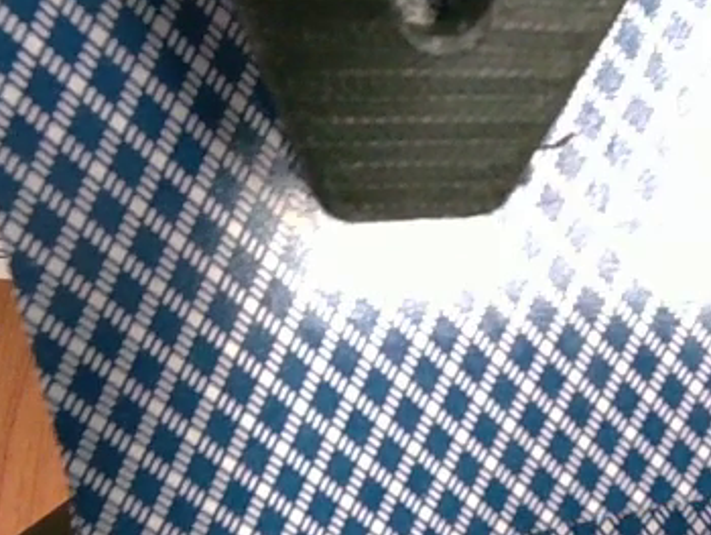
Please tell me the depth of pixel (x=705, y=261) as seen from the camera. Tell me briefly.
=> In this image, the depth of pixel (x=705, y=261) is roughly 6.7 cm.
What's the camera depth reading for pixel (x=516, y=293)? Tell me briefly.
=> In camera coordinates, pixel (x=516, y=293) has a depth of 6.7 cm.
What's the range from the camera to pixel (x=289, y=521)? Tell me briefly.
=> The camera is separated from pixel (x=289, y=521) by 6.7 cm.
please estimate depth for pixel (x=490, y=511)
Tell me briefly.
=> The camera is separated from pixel (x=490, y=511) by 7.2 cm.
